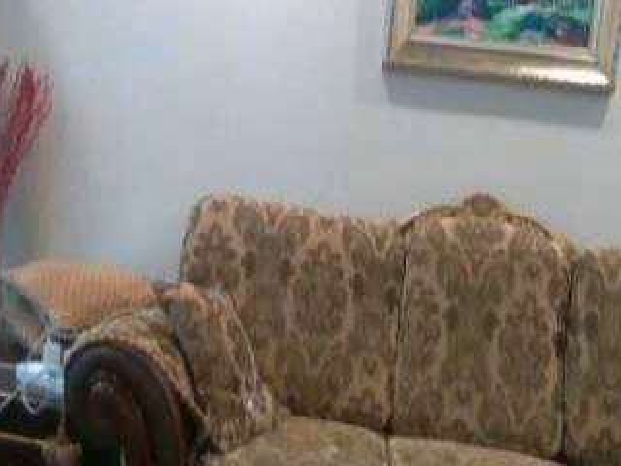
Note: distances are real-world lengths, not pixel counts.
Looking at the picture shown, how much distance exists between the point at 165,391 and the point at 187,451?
0.127 meters

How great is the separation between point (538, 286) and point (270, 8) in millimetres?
1183

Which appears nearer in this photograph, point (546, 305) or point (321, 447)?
point (321, 447)

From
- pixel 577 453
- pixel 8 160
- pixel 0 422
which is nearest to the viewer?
pixel 0 422

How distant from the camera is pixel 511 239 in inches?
81.57

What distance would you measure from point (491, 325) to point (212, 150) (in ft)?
3.620

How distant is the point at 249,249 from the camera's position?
2073 mm

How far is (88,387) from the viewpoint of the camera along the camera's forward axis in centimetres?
148.6

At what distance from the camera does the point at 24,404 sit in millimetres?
1558

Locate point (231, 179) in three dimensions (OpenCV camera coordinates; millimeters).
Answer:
(-298, -147, 2375)

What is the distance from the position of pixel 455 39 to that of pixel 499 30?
0.499 feet

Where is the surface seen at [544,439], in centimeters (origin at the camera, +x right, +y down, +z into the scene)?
(71.8, 47.9, 194.7)

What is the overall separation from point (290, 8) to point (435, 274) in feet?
2.973

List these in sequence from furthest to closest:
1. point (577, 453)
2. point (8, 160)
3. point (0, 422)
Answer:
1. point (8, 160)
2. point (577, 453)
3. point (0, 422)

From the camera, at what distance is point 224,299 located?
188.1 cm

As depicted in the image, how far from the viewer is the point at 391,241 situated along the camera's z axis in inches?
82.47

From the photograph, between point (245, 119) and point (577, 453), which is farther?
point (245, 119)

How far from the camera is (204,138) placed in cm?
238.1

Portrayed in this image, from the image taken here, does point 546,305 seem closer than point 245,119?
Yes

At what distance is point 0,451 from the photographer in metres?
1.583

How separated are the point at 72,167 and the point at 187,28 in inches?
23.47

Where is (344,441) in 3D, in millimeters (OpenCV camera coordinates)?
(95, 443, 1758)

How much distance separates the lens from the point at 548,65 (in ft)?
7.560
